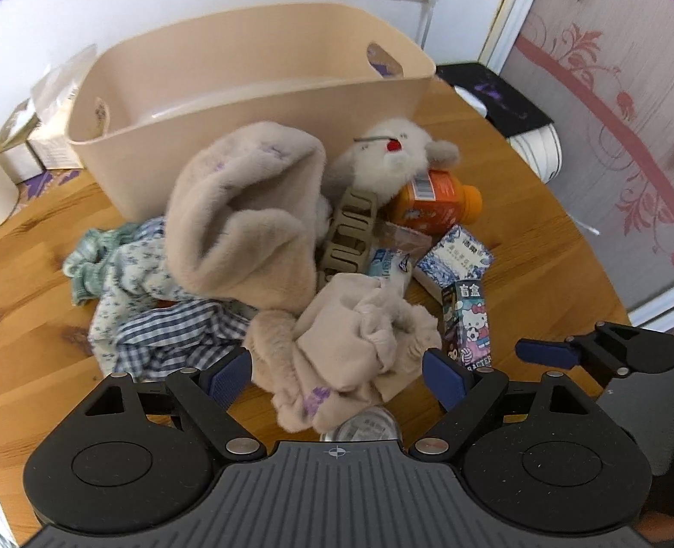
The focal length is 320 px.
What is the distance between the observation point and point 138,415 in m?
0.065

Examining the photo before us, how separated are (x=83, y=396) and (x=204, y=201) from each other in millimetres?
211

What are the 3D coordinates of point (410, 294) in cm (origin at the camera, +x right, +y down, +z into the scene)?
(6.2, 1.7, 26.3)

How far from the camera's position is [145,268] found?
0.203 meters

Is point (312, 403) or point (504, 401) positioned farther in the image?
point (312, 403)

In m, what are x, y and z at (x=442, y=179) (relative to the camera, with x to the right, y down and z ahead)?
(0.086, -0.077, 0.242)

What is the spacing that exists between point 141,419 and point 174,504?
3.3 cm

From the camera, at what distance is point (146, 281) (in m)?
0.201

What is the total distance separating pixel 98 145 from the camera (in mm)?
152

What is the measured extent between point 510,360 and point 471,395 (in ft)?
0.684

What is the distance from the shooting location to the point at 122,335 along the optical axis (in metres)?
0.186

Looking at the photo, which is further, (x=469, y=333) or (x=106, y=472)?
(x=469, y=333)

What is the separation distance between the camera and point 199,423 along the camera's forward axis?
2.61 inches

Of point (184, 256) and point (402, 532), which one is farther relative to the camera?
point (184, 256)

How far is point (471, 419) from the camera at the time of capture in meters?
0.068

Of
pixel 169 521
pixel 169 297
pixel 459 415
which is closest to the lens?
pixel 169 521

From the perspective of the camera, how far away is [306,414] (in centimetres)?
17.1

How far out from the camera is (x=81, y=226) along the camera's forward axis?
0.266 m

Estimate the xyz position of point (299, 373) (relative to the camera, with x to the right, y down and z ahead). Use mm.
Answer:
(-22, 57, 176)

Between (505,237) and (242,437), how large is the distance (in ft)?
1.088

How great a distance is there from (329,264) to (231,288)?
0.071m

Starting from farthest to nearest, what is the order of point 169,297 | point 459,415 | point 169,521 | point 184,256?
point 169,297
point 184,256
point 459,415
point 169,521

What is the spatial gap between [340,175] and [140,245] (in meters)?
0.168
